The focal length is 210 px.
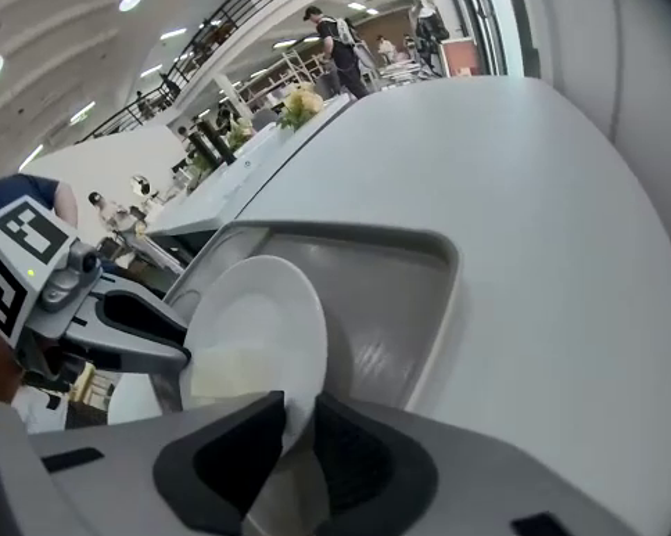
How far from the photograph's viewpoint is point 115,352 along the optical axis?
94 mm

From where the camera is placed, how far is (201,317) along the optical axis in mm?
158

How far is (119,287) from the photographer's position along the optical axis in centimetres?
13.6

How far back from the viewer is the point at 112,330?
10.3 centimetres

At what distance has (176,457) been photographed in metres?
0.034

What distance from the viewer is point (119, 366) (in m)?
0.098

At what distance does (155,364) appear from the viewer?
122 millimetres
